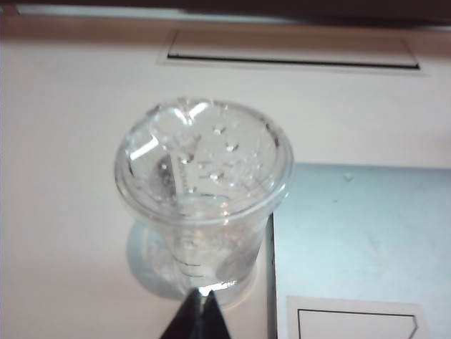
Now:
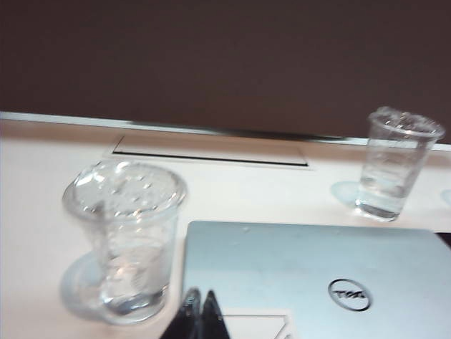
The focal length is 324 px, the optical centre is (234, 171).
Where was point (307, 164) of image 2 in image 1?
[418, 66]
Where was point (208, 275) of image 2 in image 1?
[306, 246]
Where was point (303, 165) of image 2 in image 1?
[412, 67]
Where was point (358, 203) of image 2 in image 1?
out of view
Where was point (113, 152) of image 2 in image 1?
[168, 56]
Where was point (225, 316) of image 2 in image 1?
[335, 311]
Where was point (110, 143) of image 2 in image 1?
[163, 43]
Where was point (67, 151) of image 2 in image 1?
[115, 56]
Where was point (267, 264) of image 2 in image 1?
[383, 232]
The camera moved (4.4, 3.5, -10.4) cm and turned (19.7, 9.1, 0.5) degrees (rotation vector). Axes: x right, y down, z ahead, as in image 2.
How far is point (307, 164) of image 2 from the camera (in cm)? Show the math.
In image 1: (418, 66)
Lens distortion: small
With the camera's turn undone = (418, 66) rotated by (-19.7, -9.1, -0.5) degrees = (348, 183)
Shift in x = 348 - 307 = 41 px
Pixels from centre = 348 - 234 = 114 px
Depth = (focal length × move right - pixels from centre × move ahead) / shift = (324 × 4.4 - 114 × (-10.4)) / 41 = (1425.6 - (-1185.6)) / 41 = 2611.2 / 41 = 63.7 cm
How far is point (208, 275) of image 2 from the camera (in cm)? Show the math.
In image 1: (306, 246)
Lens distortion: small
With the camera's turn undone = (306, 246) rotated by (-19.7, -9.1, -0.5) degrees = (261, 375)
Shift in y = 375 - 275 = 100 px
Pixels from centre = 375 - 171 = 204 px
Depth = (focal length × move down - pixels from centre × move ahead) / shift = (324 × 3.5 - 204 × (-10.4)) / 100 = (1134 - (-2121.6)) / 100 = 3255.6 / 100 = 32.6 cm
